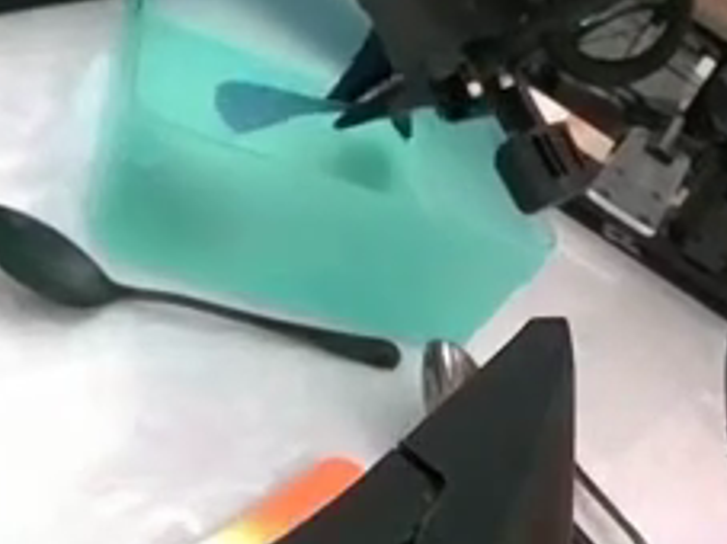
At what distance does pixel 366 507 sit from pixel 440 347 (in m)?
0.362

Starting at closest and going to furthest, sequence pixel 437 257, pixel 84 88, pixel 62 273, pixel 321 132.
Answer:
pixel 62 273 < pixel 437 257 < pixel 84 88 < pixel 321 132

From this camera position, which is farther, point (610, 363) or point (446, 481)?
point (610, 363)

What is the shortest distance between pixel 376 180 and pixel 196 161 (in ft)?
0.588

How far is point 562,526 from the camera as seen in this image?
88 mm

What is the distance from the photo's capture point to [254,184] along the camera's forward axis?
394mm

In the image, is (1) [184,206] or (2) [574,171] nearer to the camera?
(1) [184,206]

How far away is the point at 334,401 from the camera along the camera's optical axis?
1.333ft

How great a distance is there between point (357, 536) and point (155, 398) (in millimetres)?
311

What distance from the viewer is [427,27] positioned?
0.401 meters

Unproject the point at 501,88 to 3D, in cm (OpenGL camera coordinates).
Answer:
(6.0, 8.0, -44.2)

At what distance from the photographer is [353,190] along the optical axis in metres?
0.404

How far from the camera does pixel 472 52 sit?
39.9cm

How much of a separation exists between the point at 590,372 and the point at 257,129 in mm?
208

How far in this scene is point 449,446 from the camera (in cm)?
7.7

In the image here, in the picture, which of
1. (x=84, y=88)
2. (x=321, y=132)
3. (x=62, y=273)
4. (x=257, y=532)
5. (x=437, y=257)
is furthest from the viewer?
(x=321, y=132)

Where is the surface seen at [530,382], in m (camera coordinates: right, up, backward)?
(0.014, -0.009, -0.088)

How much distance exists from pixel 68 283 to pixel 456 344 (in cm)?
16.0

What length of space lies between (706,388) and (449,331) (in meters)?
0.174

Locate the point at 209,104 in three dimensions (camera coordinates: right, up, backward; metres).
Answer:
(-0.076, 0.086, -0.546)

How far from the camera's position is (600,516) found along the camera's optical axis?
0.415 meters

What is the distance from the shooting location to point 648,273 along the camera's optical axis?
0.624m
